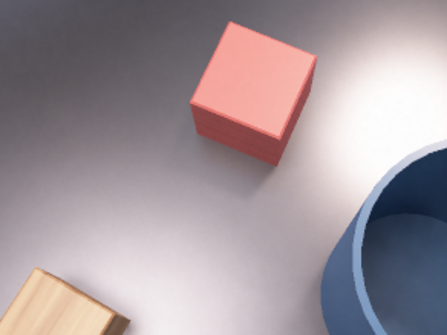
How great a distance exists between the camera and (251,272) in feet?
1.11

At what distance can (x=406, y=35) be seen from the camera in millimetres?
372

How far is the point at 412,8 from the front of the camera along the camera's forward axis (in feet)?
1.24

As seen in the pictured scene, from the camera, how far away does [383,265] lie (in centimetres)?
33.3

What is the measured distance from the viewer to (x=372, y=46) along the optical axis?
37.1 centimetres

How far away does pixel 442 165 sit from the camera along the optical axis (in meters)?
0.26

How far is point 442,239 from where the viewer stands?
336mm

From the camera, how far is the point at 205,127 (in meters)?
0.34
